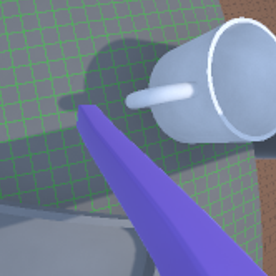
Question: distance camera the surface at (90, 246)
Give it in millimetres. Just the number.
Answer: 257

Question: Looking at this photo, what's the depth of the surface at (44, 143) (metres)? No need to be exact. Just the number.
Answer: 0.24

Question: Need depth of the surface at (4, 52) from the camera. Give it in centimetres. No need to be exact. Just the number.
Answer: 23

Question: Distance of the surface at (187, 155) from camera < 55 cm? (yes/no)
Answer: yes

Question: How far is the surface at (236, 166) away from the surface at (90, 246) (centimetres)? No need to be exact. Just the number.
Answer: 15

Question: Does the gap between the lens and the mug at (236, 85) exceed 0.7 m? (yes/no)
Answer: no

